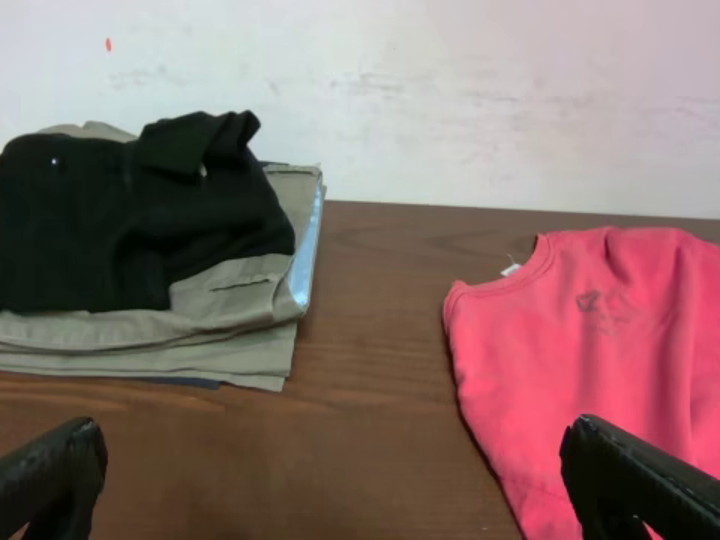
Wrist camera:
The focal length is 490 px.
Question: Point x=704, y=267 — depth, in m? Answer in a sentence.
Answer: From the lens, point x=704, y=267 is about 0.496 meters away.

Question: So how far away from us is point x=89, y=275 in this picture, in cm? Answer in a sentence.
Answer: The range from the camera to point x=89, y=275 is 30.9 centimeters.

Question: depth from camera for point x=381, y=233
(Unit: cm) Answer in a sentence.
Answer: Looking through the camera, point x=381, y=233 is about 54.3 centimeters away.

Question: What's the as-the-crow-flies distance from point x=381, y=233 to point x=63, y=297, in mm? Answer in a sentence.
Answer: The distance from point x=381, y=233 to point x=63, y=297 is 326 millimeters.

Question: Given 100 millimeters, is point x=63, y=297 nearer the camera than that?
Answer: Nope.

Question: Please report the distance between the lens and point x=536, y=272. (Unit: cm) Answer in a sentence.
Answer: The estimated depth of point x=536, y=272 from the camera is 48.3 centimeters.

